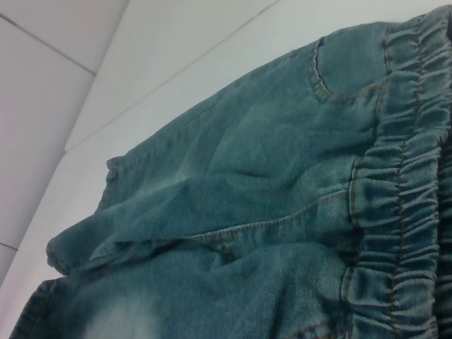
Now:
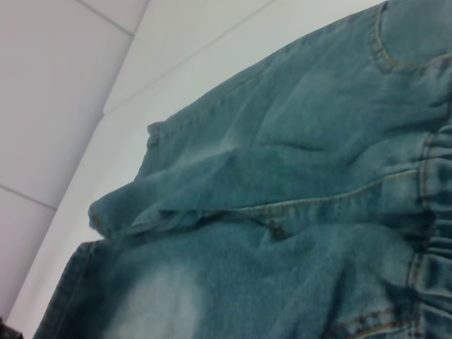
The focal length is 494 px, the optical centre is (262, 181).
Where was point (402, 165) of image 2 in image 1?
[334, 186]
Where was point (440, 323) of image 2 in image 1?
[371, 332]
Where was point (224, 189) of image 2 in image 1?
[178, 218]
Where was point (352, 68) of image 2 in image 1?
[292, 99]
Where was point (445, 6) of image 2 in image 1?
[370, 42]
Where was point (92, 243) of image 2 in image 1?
[53, 282]
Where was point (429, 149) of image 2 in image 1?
[356, 170]
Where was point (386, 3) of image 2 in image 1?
[322, 39]
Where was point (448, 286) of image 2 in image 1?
[376, 295]
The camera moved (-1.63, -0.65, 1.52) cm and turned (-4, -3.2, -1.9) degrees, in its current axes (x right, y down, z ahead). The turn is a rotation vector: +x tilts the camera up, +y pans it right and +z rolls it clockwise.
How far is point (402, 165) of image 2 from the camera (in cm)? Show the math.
Same point in image 1: (334, 186)
Lens distortion: small
With the camera's turn undone = (334, 186) rotated by (4, 3.2, 1.9) degrees = (363, 154)
Parallax in x = 363 - 402 = -39 px
Pixels from centre = 363 - 262 = 101 px
Depth = (focal length * move right - pixels from centre * move ahead) / parallax = (494 * (-1.63) - 101 * 1.52) / (-39) = (-805.22 - 153.52) / (-39) = -958.74 / (-39) = 24.6 cm
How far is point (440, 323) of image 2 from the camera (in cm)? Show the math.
Same point in image 1: (371, 332)
Lens distortion: small
With the camera's turn undone = (371, 332) rotated by (4, 3.2, 1.9) degrees = (393, 301)
Parallax in x = 393 - 440 = -47 px
Pixels from centre = 393 - 262 = 131 px
Depth = (focal length * move right - pixels from centre * move ahead) / parallax = (494 * (-1.63) - 131 * 1.52) / (-47) = (-805.22 - 199.12) / (-47) = -1004.34 / (-47) = 21.4 cm
